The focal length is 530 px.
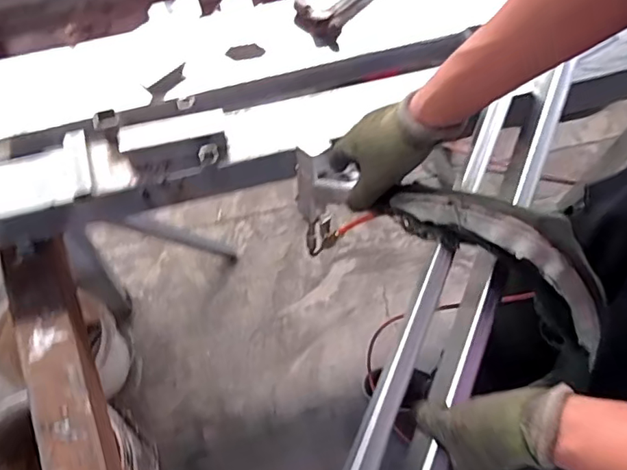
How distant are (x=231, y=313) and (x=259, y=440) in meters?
0.358

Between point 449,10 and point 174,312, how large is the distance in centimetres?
94.7

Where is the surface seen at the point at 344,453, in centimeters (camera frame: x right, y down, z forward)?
(7.2, 53.6, 125.1)

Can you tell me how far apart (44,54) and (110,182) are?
0.297 metres

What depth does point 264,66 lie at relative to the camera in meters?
0.875

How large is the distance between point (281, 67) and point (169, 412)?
85.7 cm

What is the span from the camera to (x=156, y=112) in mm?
826

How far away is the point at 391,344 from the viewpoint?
1308 millimetres

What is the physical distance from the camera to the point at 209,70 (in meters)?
0.853

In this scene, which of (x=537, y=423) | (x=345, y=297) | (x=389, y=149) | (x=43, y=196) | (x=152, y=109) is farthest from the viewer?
(x=345, y=297)

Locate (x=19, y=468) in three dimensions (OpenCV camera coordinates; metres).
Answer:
(-0.650, 0.514, 1.072)

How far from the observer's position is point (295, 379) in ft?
4.330

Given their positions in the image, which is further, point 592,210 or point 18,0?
point 18,0

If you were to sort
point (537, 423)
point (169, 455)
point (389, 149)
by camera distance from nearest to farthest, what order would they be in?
point (537, 423)
point (389, 149)
point (169, 455)

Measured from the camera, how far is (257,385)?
51.77 inches

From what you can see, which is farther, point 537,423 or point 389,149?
point 389,149

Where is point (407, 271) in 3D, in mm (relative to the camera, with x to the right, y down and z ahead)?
(250, 110, 1484)

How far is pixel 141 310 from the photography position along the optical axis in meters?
1.393

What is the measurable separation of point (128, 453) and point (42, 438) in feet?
1.031

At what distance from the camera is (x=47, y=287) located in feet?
2.406

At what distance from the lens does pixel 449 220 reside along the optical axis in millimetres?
568

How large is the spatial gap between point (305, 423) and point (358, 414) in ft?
0.428

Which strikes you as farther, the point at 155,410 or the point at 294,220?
the point at 294,220
